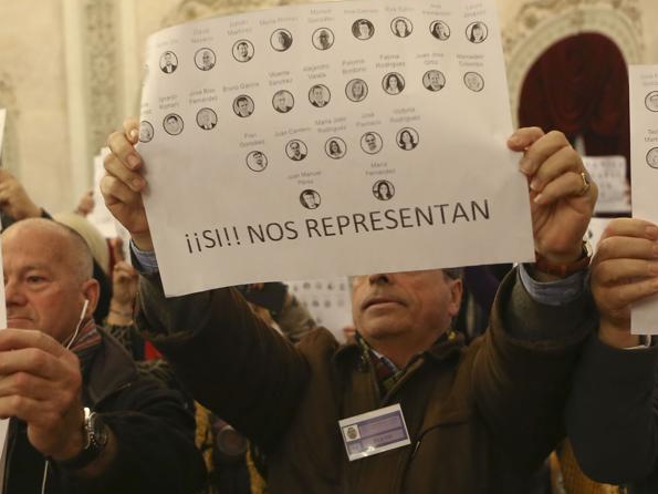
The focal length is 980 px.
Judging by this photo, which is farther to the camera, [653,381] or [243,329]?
[243,329]

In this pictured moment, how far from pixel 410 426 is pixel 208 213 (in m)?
0.74

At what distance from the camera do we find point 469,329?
138 inches

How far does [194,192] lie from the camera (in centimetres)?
157

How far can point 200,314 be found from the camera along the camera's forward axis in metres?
1.83

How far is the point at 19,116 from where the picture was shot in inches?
451

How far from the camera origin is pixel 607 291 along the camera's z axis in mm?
1511

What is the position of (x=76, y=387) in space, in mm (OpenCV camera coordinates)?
(-401, 222, 1551)

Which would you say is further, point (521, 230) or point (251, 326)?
point (251, 326)

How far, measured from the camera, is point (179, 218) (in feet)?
5.19

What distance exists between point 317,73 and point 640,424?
30.9 inches

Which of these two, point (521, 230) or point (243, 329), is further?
point (243, 329)

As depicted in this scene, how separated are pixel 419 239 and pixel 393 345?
746mm

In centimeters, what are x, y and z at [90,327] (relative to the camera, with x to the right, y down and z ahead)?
(-52, 17, 211)

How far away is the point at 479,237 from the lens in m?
1.48

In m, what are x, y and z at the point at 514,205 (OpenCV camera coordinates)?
(0.28, -0.06, 1.47)

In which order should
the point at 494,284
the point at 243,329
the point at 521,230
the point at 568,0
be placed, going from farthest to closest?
1. the point at 568,0
2. the point at 494,284
3. the point at 243,329
4. the point at 521,230

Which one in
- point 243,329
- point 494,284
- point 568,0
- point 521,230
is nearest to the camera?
point 521,230

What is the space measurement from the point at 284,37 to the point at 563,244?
0.54m

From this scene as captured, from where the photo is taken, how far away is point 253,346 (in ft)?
6.49

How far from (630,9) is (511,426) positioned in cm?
797

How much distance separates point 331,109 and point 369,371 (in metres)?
0.80

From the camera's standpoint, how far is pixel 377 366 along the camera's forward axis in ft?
7.20
